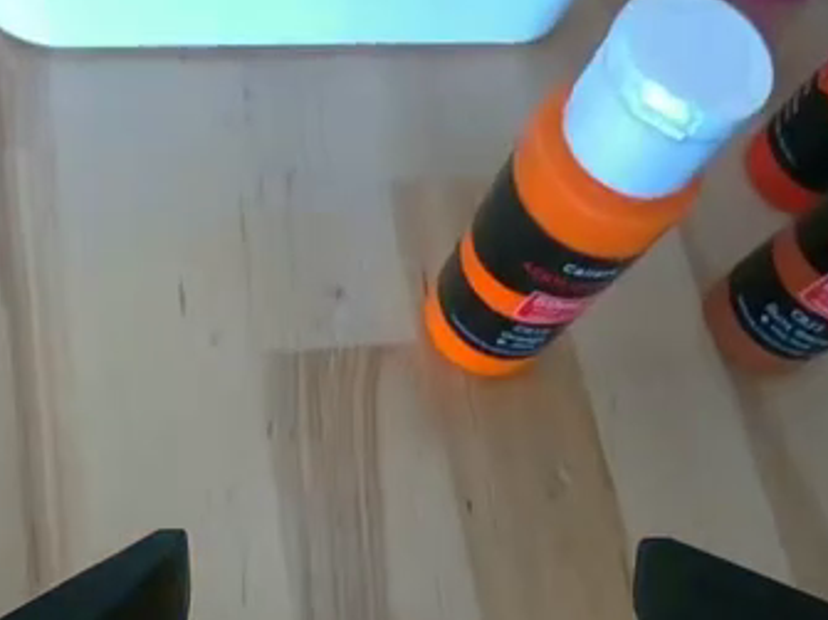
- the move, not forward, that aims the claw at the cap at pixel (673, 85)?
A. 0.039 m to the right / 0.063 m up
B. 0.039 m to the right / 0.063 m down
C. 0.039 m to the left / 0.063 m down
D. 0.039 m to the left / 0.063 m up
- A.
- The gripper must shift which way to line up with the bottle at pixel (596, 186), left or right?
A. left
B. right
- B.
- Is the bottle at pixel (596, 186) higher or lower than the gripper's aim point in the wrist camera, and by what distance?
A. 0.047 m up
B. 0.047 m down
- A.
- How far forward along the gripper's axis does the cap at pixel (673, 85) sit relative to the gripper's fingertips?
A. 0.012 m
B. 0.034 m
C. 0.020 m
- B.
